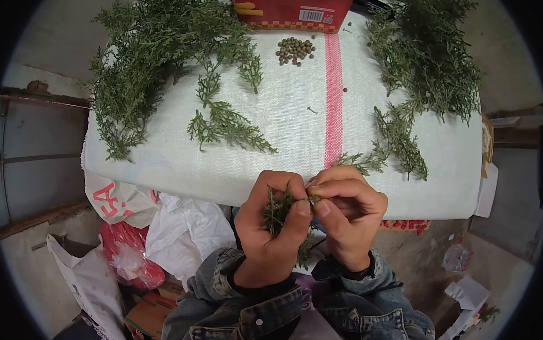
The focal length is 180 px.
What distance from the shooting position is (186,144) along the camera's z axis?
0.284 meters

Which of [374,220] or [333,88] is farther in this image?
[333,88]

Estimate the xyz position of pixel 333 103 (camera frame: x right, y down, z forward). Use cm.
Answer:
(10.1, -10.8, 27.4)

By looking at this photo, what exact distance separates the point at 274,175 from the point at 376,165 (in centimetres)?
20.2

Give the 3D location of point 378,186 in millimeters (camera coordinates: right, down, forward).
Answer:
(184, 28, 280)

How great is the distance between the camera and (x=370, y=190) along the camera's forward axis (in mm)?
165

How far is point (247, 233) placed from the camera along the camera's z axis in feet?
0.507

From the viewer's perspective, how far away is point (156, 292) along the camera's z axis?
1066mm

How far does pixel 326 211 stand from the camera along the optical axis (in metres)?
0.150

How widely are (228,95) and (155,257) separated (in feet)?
2.482

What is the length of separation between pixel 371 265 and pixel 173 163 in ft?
1.179

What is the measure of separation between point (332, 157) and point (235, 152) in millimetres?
152

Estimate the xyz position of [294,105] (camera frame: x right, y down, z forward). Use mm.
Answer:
(37, -100, 276)

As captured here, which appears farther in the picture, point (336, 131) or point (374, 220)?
point (336, 131)

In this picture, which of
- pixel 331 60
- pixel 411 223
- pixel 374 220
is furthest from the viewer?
pixel 411 223

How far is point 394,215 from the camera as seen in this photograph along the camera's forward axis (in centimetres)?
28.4

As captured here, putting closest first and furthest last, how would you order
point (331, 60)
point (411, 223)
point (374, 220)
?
1. point (374, 220)
2. point (331, 60)
3. point (411, 223)

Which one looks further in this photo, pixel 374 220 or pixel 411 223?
pixel 411 223

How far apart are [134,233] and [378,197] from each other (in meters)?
1.271

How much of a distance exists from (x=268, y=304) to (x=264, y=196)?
11.7cm

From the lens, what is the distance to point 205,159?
0.935 feet

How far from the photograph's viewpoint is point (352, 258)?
173 millimetres

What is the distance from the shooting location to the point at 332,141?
27.8cm
